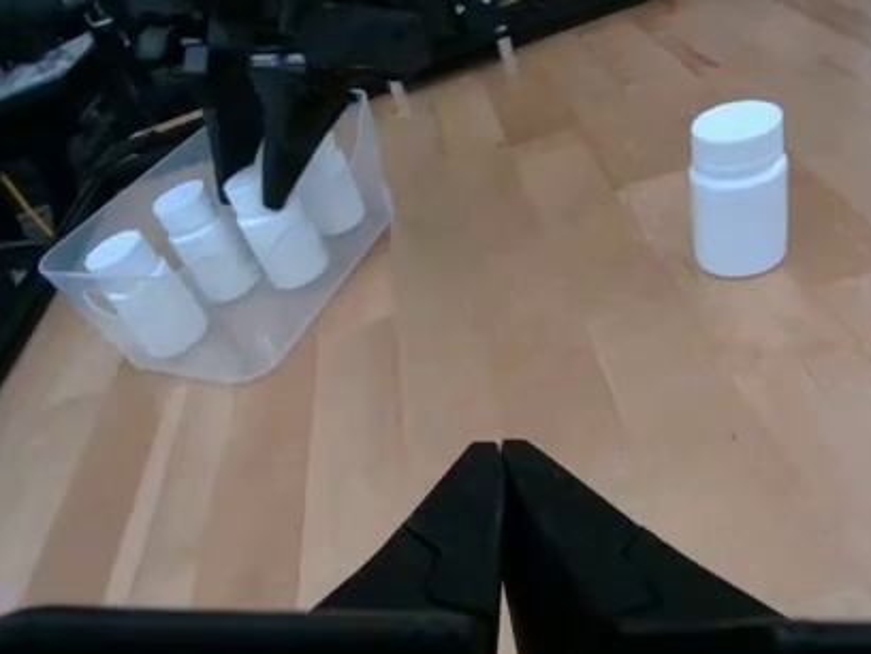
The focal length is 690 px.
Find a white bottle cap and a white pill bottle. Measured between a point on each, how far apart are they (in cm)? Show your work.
White bottle cap: at (737, 129), depth: about 28.7 cm
White pill bottle: at (737, 176), depth: about 29.1 cm
Difference across the image: about 1.9 cm
Depth difference = 29.1 - 28.7 = 0.4 cm
Straight-line distance = sqrt(difference across the image^2 + depth difference^2) = sqrt(1.9^2 + 0.4^2) = 1.9 cm
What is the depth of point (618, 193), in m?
0.409
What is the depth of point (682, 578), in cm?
6.4
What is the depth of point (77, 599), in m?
0.304
